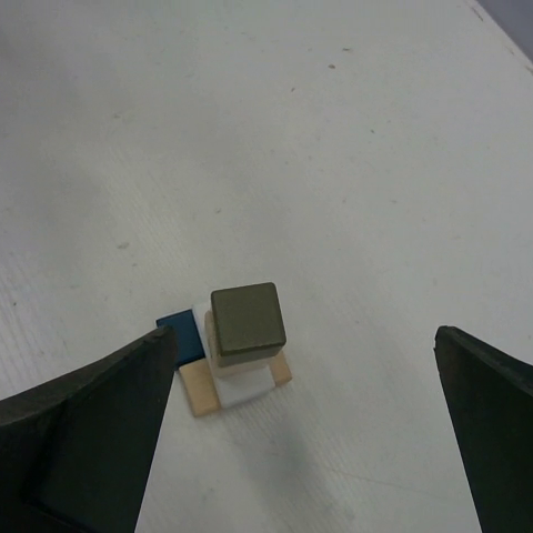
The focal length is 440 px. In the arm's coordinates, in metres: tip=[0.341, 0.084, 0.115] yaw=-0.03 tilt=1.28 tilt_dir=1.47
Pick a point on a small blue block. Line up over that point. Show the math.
Small blue block: pixel (190, 350)
Going straight down, the gripper lands at: (281, 358)
Error right in the picture ≈ -0.043 m
Error up in the picture ≈ 0.014 m
Picture right, in the arm's axes = (cos(yaw), sin(yaw)) = (cos(-0.03), sin(-0.03)) = (1.000, -0.030)
Picture up, in the arm's axes = (-sin(yaw), cos(yaw)) = (0.030, 1.000)
Move = error right · picture right + error up · picture up = -0.043 · (1.000, -0.030) + 0.014 · (0.030, 1.000) = (-0.043, 0.015) m
Target = tip + move = (0.341, 0.084) + (-0.043, 0.015) = (0.298, 0.099) m
Distance to move = √((-0.043)² + 0.015²) = 0.046 m
Lined up before moving (within 0.02 m)? 0.046 ≥ 0.02, so no
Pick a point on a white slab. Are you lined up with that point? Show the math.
White slab: pixel (237, 389)
Going straight down, the gripper lands at: (281, 358)
Error right in the picture ≈ -0.017 m
Error up in the picture ≈ -0.009 m
Picture right, in the arm's axes = (cos(yaw), sin(yaw)) = (cos(-0.03), sin(-0.03)) = (1.000, -0.030)
Picture up, in the arm's axes = (-sin(yaw), cos(yaw)) = (0.030, 1.000)
Move = error right · picture right + error up · picture up = -0.017 · (1.000, -0.030) + (-0.009) · (0.030, 1.000) = (-0.017, -0.008) m
Target = tip + move = (0.341, 0.084) + (-0.017, -0.008) = (0.324, 0.076) m
Distance to move = √((-0.017)² + (-0.008)²) = 0.019 m
Lined up (within 0.02 m)? 0.019 < 0.02, so yes
